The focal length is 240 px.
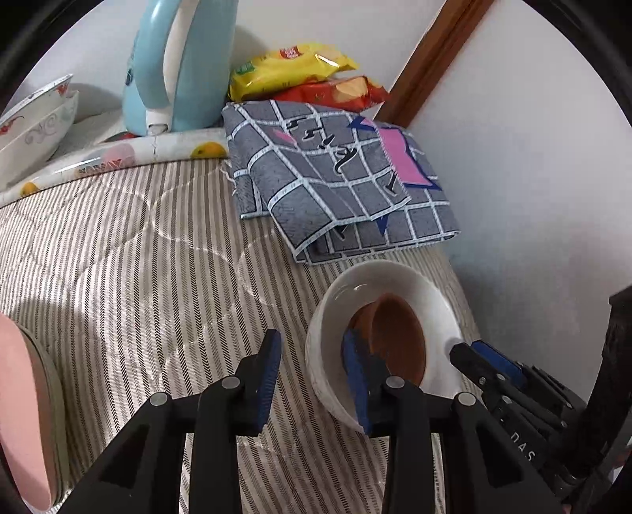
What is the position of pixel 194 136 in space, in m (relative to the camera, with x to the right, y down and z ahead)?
(-0.123, -0.146, 0.204)

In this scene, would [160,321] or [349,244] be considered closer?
[160,321]

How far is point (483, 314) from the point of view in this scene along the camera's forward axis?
1.188ft

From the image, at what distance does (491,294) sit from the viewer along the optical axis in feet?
1.13

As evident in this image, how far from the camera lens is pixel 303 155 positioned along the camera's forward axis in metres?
0.21

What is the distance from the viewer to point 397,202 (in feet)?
0.83

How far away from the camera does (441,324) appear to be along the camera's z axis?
0.560 feet

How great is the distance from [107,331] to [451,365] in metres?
0.26

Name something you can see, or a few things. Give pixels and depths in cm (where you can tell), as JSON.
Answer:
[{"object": "white bowl", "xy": [379, 285], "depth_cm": 17.2}, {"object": "white wall", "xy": [533, 157]}, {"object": "pink plate", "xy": [24, 415]}, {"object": "light blue kettle", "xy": [173, 67]}, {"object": "brown bowl", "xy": [399, 337], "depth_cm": 16.3}, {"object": "folded grey checked cloth", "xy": [340, 185], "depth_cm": 22.6}]

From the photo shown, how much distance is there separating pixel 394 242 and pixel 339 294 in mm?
143

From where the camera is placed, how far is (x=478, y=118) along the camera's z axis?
0.29 m

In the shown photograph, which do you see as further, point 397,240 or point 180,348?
point 397,240

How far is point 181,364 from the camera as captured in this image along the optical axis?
14.1 cm

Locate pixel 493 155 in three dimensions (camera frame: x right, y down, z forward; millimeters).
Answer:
(309, -203, 289)

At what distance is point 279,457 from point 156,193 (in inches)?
9.87

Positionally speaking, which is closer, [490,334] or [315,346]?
[315,346]

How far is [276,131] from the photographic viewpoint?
0.20 meters

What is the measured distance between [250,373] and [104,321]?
140mm
